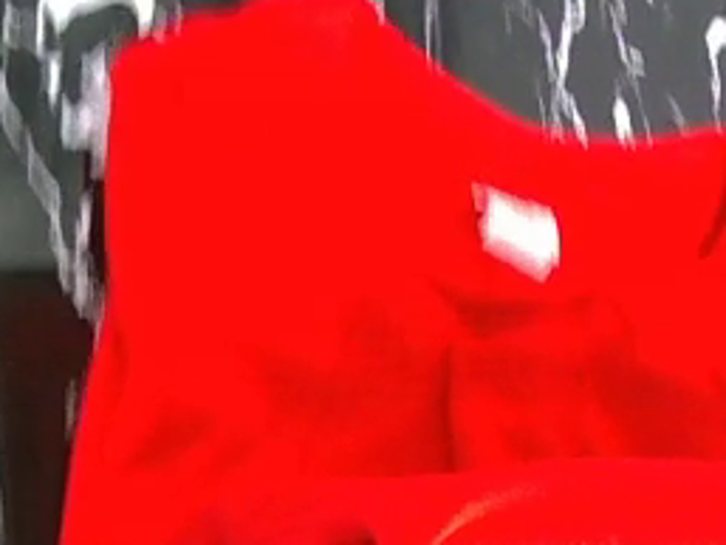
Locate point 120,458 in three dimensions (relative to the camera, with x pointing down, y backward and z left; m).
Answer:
(0.050, -0.291, 0.064)

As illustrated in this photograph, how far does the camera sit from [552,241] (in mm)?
344

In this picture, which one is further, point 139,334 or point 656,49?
point 656,49

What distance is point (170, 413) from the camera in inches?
11.65

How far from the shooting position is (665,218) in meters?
0.36

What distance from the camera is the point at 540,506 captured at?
0.545 ft

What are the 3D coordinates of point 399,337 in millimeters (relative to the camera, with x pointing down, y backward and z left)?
(20, -326, -11)

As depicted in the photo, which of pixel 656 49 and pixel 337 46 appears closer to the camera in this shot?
pixel 337 46

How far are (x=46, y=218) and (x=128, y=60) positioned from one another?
0.04 m

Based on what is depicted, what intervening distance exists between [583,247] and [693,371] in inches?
2.48

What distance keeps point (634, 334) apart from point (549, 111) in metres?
0.08

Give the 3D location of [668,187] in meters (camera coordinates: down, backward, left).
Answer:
(-0.027, -0.367, -0.101)

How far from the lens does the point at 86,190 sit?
0.29m

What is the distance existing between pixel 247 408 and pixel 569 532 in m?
0.15

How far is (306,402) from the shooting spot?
31.5 centimetres

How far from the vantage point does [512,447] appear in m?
0.34

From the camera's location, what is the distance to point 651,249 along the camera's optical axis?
1.189ft

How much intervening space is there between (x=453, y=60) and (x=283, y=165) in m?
0.06

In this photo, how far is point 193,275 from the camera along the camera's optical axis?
29.8 centimetres

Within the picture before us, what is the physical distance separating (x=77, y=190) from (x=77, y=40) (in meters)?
0.04

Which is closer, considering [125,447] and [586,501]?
[586,501]

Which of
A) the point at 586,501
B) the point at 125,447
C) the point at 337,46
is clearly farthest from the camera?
the point at 337,46

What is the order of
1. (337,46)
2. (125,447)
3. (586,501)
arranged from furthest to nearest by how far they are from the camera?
(337,46) > (125,447) > (586,501)
